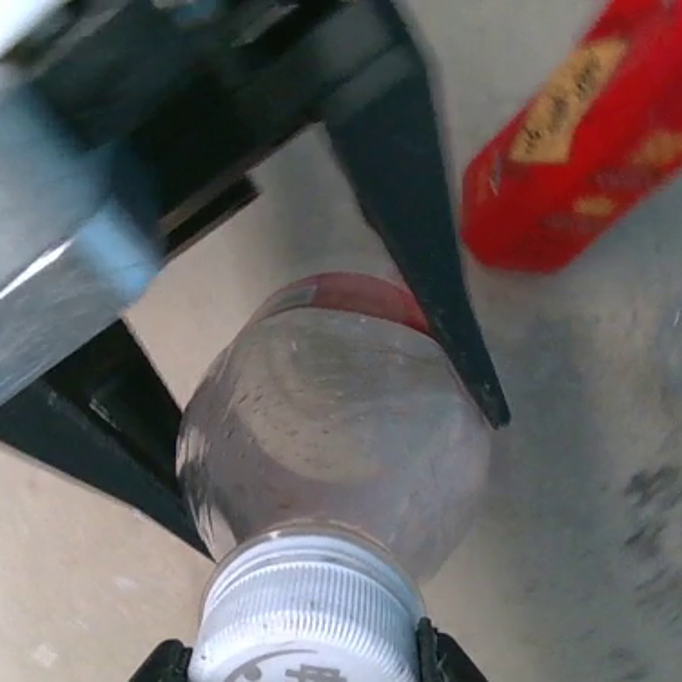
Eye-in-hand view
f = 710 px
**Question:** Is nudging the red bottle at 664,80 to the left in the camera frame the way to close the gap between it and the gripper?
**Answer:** yes

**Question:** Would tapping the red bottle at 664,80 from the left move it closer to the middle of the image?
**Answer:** no

